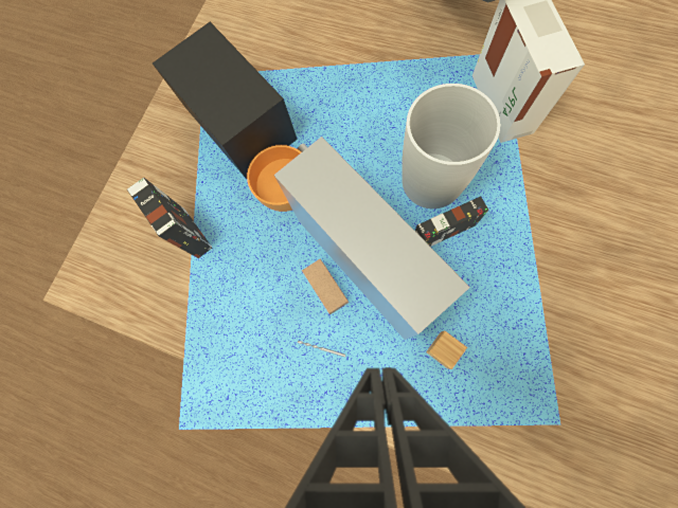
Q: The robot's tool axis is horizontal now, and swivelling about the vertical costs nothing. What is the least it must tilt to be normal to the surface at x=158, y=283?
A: 90°
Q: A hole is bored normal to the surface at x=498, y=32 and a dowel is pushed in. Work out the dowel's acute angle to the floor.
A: 0°
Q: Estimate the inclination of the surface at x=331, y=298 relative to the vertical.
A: 90°
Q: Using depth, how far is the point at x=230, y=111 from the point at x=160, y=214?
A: 5 inches
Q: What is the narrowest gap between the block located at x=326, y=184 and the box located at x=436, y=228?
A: 1 inch
